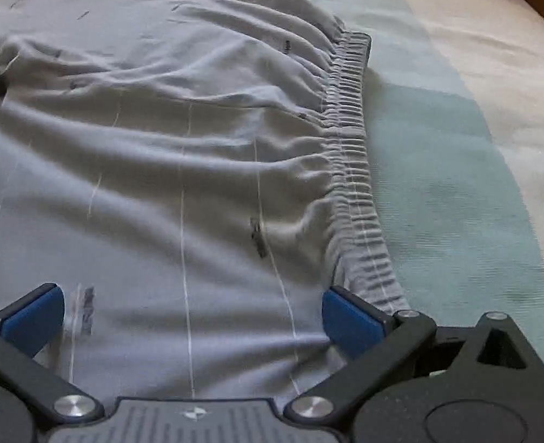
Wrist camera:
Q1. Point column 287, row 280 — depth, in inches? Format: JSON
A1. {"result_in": 6.5}

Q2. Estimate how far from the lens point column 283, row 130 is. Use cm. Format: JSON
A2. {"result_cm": 21.1}

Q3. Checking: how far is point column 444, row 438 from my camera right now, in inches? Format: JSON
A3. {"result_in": 2.0}

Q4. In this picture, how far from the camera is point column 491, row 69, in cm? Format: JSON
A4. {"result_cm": 31.8}

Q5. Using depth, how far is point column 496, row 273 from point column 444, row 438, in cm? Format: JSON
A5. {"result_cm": 15.3}

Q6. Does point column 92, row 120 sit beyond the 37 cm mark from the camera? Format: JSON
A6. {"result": false}

